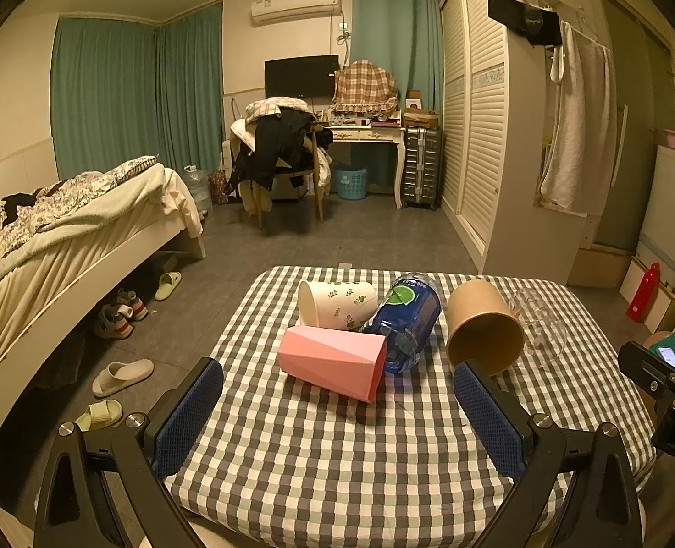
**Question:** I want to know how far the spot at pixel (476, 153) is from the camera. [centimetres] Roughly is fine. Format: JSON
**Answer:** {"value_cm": 155}

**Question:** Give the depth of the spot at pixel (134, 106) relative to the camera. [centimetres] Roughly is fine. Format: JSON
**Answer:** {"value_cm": 216}

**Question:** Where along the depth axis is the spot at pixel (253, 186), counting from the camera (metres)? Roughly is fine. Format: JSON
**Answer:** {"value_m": 1.90}

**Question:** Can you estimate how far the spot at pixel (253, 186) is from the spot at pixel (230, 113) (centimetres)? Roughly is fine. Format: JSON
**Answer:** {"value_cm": 143}

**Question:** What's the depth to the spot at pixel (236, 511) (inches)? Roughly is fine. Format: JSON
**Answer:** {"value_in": 6}

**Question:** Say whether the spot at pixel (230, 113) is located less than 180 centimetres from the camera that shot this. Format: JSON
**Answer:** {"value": false}

